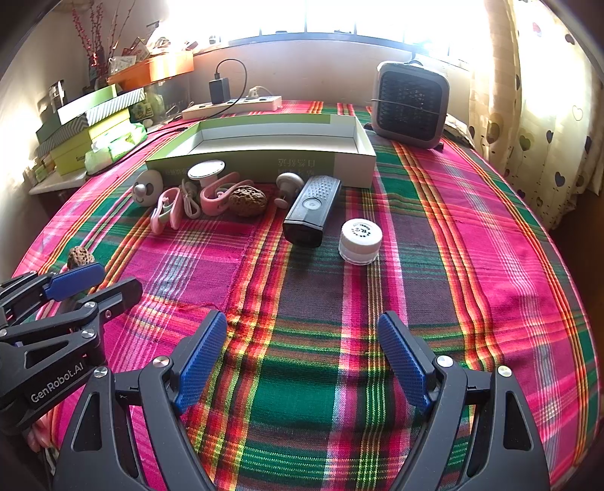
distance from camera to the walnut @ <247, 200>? approximately 0.168 metres
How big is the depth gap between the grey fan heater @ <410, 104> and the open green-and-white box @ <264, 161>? approximately 0.062 metres
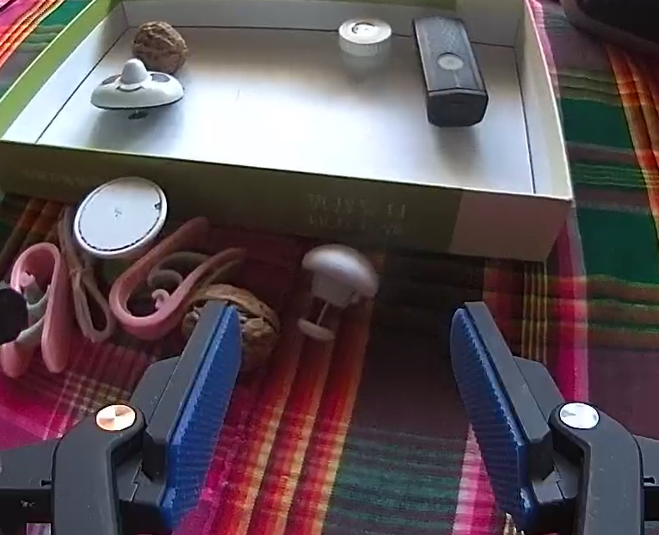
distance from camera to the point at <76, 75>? approximately 0.252 metres
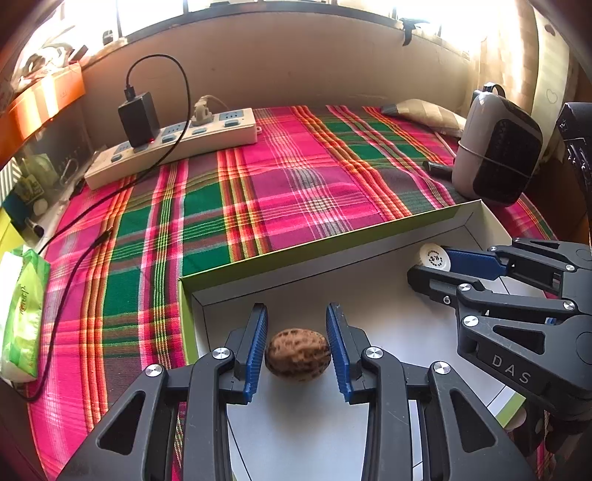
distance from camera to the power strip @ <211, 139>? approximately 0.233 metres
